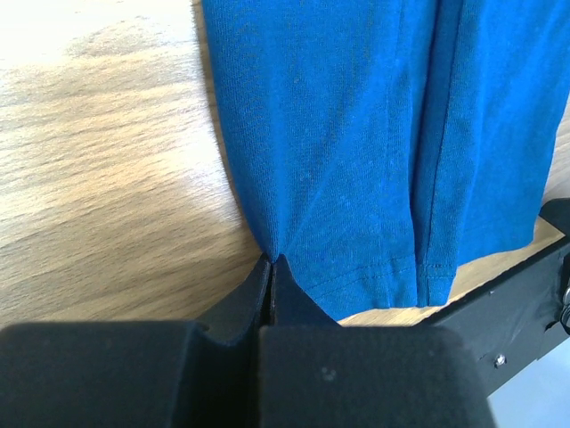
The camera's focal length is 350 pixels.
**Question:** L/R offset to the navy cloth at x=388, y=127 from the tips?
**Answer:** right by 5.2 centimetres

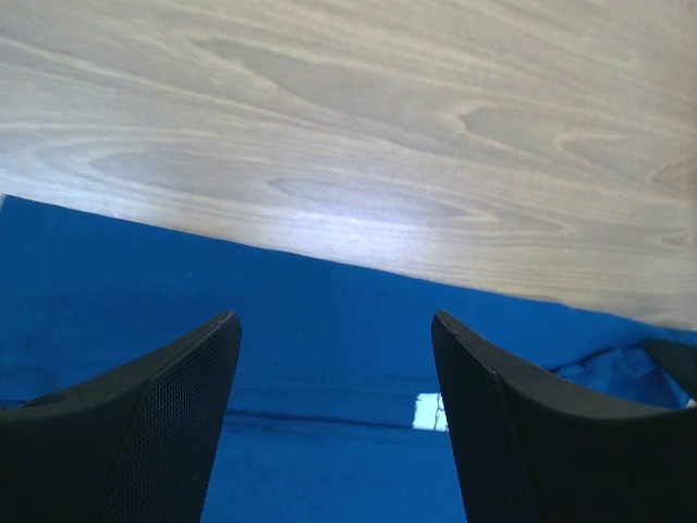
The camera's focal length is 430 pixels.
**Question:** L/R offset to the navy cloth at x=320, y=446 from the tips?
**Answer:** left by 1.4 centimetres

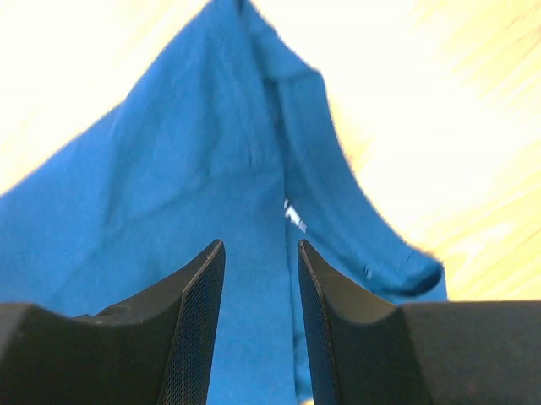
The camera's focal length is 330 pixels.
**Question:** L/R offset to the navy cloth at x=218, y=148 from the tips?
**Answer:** left by 2.1 centimetres

